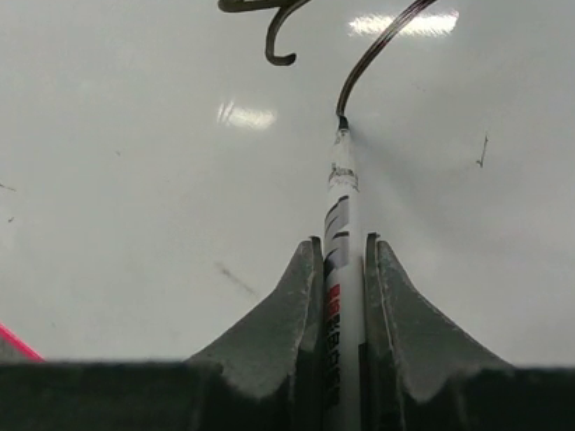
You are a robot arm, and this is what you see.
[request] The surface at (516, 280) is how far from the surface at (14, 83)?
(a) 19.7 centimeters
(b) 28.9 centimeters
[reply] (a)
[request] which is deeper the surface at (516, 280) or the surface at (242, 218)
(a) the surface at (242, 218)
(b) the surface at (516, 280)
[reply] (a)
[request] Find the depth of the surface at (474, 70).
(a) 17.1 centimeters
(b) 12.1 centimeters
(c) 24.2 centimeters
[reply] (a)
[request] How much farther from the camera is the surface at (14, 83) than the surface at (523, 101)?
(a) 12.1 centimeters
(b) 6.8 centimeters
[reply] (b)
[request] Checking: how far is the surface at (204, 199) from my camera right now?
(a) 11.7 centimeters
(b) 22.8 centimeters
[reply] (b)
